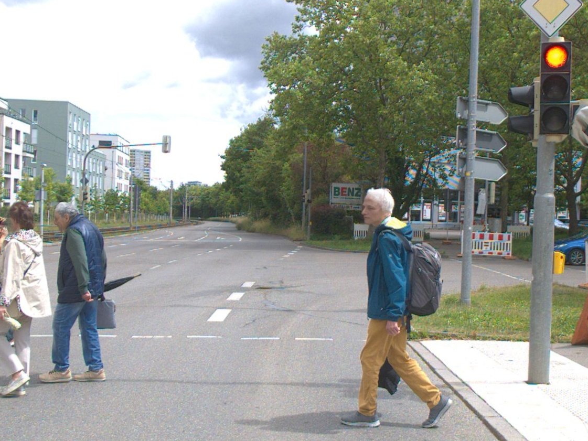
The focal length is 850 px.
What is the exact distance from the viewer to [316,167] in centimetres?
5921

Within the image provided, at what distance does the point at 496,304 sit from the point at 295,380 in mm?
7072

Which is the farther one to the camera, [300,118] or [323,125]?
[323,125]

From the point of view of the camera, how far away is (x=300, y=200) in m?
59.8

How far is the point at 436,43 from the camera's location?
47.4m

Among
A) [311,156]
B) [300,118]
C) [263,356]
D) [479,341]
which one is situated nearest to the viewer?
[263,356]

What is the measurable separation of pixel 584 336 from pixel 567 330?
0.68 metres

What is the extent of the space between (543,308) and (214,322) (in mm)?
5598

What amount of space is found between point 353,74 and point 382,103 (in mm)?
4280

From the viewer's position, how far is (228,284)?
742 inches

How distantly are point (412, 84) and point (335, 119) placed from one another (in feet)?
26.0

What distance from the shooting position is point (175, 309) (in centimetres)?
1391

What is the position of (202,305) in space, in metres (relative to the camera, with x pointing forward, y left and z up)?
(14.33, 1.54, -1.38)

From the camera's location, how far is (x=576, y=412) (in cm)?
662

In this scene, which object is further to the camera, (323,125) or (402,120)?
(323,125)

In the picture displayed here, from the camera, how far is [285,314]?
44.2 feet

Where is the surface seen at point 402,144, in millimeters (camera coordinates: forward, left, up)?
(50255, -6419, 4320)

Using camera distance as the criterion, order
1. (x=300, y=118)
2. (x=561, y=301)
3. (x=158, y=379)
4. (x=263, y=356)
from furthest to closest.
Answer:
(x=300, y=118) > (x=561, y=301) > (x=263, y=356) > (x=158, y=379)

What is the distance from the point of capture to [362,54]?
42479mm

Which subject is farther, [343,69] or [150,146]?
[150,146]

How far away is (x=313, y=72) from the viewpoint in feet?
154

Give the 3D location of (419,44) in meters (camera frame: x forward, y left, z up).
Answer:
(49.55, -7.39, 9.84)

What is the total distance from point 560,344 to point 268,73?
109ft
